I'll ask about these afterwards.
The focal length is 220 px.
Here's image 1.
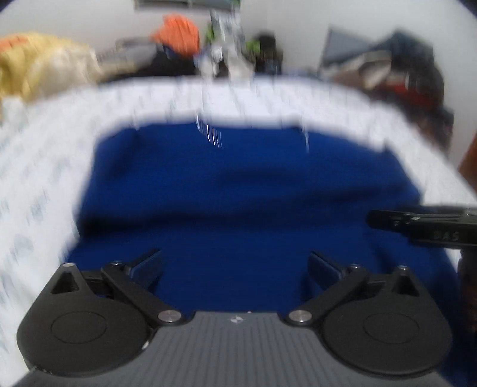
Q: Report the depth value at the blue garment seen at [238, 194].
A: 21 cm from the camera.
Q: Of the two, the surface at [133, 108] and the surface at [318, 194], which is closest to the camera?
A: I'd say the surface at [318, 194].
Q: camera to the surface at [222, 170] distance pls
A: Estimated at 23 cm.
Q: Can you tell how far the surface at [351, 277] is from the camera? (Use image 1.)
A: I'd say 8 cm.
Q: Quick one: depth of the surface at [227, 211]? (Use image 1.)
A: About 19 cm.
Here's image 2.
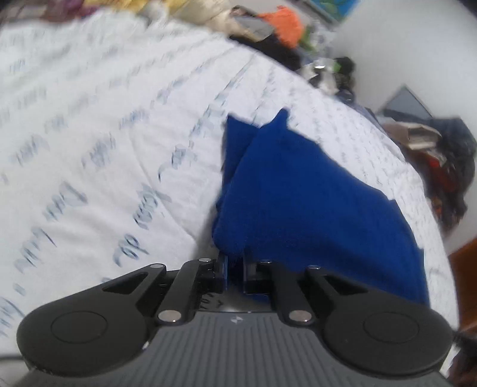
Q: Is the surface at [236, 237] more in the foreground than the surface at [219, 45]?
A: Yes.
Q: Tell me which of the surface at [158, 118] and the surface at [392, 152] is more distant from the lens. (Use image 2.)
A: the surface at [392, 152]
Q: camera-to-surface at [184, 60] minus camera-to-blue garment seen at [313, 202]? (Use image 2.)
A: 10 cm behind.
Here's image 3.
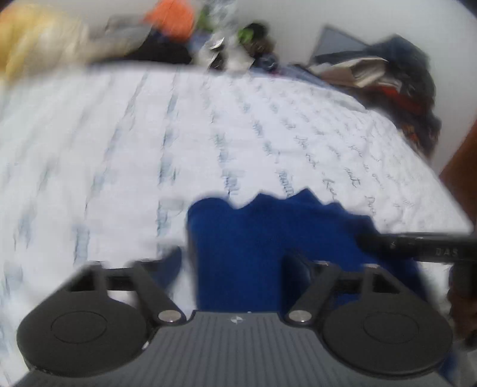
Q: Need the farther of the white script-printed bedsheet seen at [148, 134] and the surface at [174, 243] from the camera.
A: The white script-printed bedsheet seen at [148, 134] is the more distant one.
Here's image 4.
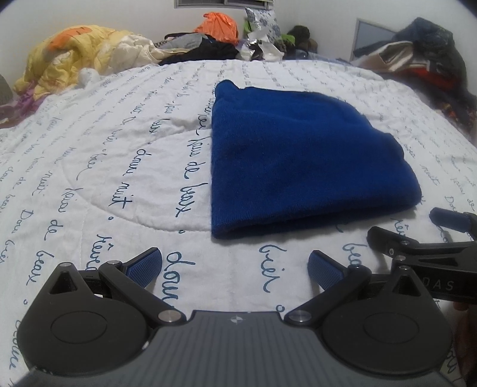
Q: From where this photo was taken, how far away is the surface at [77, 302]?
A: It's 6 cm away.
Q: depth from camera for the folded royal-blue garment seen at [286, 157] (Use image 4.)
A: Somewhere near 19 cm.
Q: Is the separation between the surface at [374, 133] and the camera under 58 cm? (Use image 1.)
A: Yes.
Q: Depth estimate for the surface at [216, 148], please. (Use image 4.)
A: 21 cm, roughly.
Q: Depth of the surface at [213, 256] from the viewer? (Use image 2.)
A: The depth is 17 cm.
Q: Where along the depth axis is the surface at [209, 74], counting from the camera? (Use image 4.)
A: It's roughly 50 cm from the lens.
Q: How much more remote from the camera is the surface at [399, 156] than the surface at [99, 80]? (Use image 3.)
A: By about 13 cm.
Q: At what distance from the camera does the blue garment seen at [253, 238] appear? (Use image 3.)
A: 15 cm or so.
